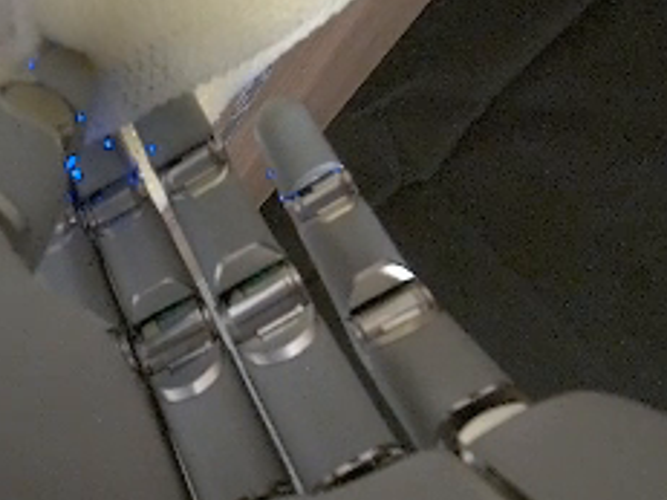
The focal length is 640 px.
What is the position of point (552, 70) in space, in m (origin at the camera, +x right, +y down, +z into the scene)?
(0.151, -0.118, 0.556)

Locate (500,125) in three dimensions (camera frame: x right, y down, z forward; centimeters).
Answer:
(12.6, -9.0, 60.1)

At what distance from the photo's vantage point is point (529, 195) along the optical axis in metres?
0.617

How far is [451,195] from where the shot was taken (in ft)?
2.184

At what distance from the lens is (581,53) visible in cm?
53.9

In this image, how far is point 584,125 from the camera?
22.12 inches

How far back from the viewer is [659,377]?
0.623 m

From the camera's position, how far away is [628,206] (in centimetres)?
57.1

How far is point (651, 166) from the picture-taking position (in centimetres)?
54.8

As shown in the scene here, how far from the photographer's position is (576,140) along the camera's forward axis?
0.571m

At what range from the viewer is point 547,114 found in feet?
1.887
